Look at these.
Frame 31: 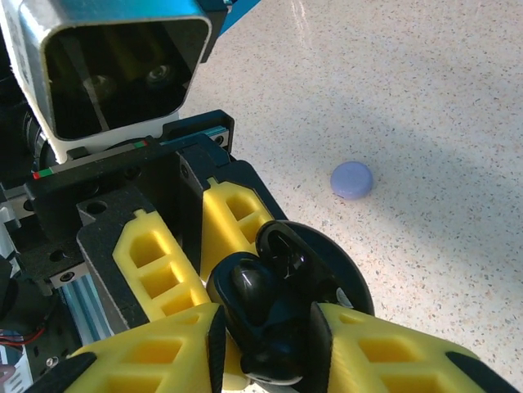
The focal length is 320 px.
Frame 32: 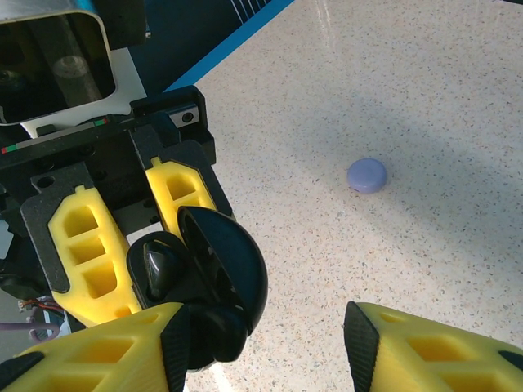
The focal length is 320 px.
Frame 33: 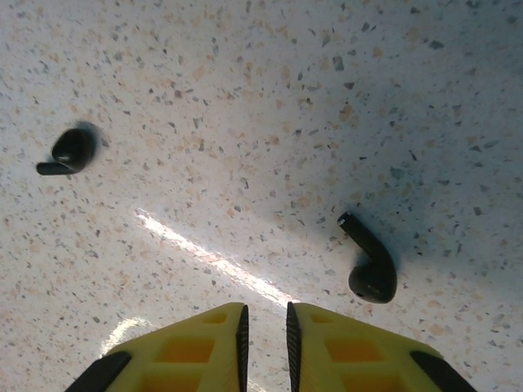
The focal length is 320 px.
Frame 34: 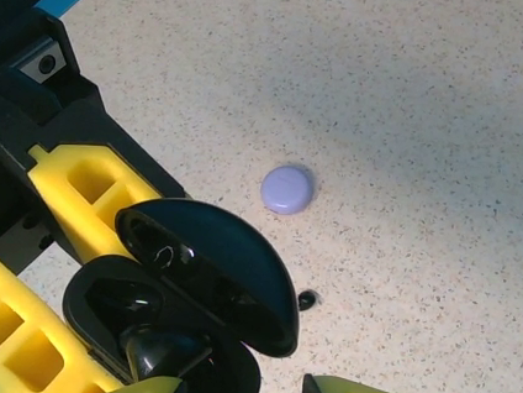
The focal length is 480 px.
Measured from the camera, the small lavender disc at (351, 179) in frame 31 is 14.8 in away.
